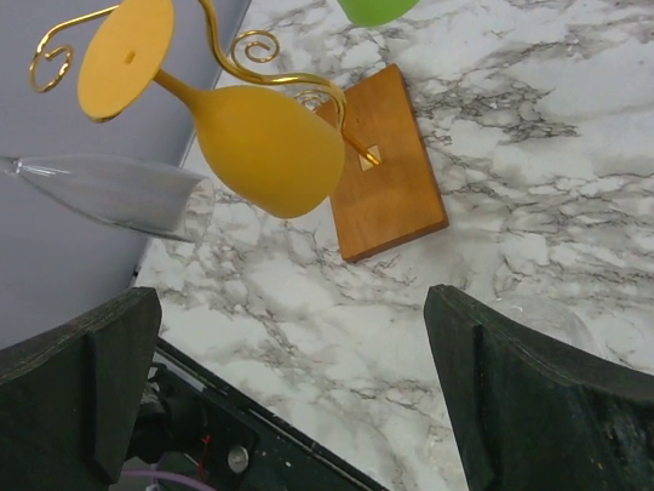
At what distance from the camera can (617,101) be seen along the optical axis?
439 millimetres

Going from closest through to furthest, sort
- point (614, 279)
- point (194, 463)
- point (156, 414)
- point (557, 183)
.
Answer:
point (614, 279)
point (557, 183)
point (156, 414)
point (194, 463)

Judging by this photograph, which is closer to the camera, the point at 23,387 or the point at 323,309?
the point at 23,387

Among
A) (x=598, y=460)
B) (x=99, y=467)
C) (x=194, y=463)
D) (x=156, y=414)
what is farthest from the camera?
(x=194, y=463)

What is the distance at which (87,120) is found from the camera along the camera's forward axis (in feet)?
2.249

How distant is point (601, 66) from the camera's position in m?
0.454

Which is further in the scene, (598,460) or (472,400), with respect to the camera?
(472,400)

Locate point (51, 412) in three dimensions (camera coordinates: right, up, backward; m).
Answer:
(-0.051, -0.031, -0.087)

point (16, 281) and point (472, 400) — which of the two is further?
point (16, 281)

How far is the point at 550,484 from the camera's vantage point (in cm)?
7.6

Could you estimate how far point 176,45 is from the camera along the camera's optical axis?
2.513ft

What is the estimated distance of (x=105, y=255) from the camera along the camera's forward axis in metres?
0.758

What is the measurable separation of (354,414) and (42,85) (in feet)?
1.925

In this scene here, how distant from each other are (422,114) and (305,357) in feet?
1.009

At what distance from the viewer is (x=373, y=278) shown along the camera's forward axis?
0.525 meters

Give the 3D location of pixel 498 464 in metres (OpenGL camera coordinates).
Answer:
(0.034, -0.044, -0.097)

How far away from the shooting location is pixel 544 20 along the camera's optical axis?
496mm

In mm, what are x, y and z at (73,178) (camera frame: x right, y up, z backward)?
(-156, 41, -286)

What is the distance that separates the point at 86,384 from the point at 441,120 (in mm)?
496

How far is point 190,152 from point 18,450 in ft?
2.417

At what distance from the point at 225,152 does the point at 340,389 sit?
31.2 centimetres

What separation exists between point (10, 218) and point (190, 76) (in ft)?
1.192

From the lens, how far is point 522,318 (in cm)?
43.5
